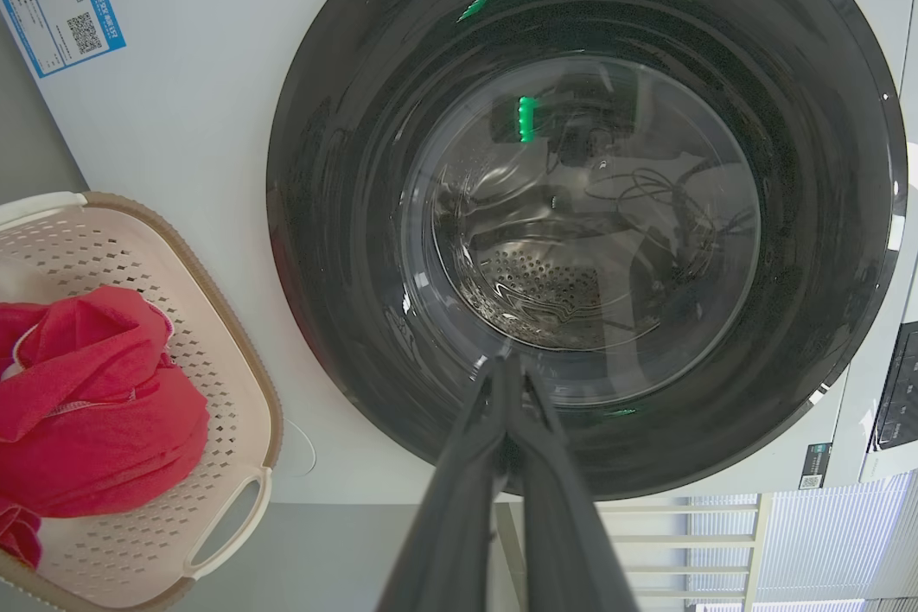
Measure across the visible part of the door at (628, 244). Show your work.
Actual size ~ 45.6 cm
Endpoints: (273, 244), (889, 244)
Apparent size = 889 - 273 = 616 px
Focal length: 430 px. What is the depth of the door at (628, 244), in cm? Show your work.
Depth = focal length * actual size / apparent size = 430 * 45.6 / 616 = 31.8 cm
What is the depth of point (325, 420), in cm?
45.9
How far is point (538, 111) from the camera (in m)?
0.318
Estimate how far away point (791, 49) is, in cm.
25.6
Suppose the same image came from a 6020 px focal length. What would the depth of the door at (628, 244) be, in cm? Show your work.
Depth = focal length * actual size / apparent size = 6020 * 45.6 / 616 = 445.6 cm
